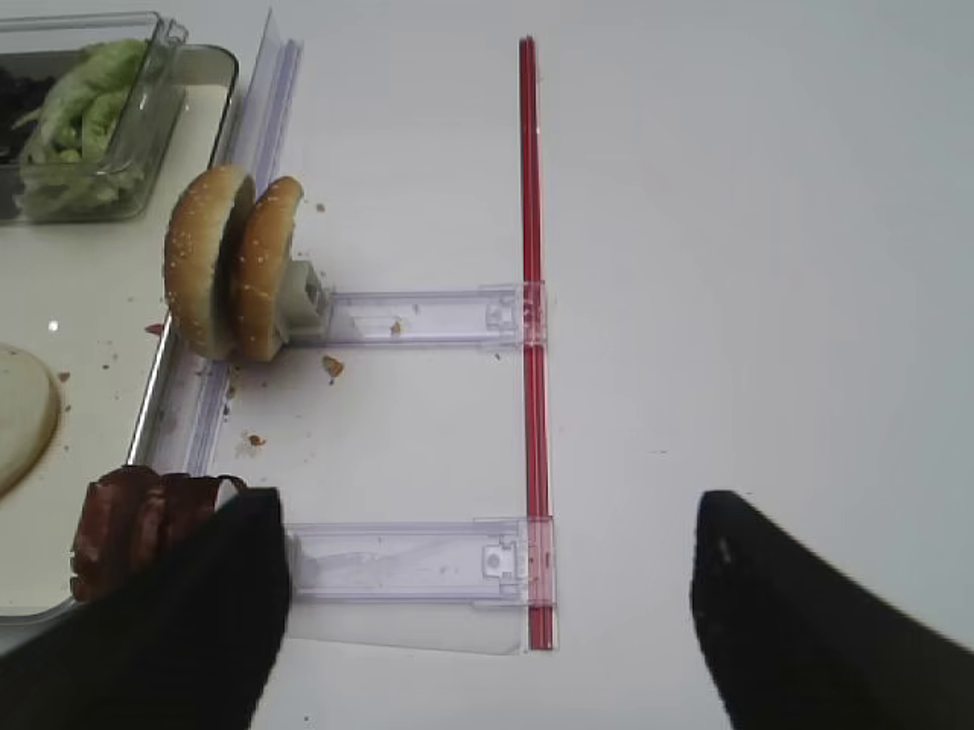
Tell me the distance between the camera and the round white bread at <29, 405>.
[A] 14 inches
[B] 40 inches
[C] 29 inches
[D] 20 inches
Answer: A
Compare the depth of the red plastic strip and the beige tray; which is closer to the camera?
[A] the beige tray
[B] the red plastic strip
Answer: B
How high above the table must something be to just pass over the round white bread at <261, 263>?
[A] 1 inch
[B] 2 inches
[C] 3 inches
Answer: C
